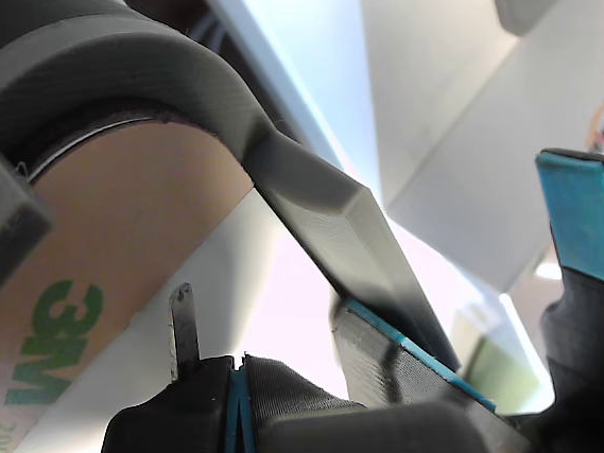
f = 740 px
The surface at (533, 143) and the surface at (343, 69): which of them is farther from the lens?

the surface at (533, 143)

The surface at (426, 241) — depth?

12.6 inches

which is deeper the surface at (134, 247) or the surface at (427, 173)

the surface at (427, 173)

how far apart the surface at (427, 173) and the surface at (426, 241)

1.3 inches

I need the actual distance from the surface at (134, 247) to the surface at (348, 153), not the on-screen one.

7.8 inches

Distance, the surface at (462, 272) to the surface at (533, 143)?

2.7 inches

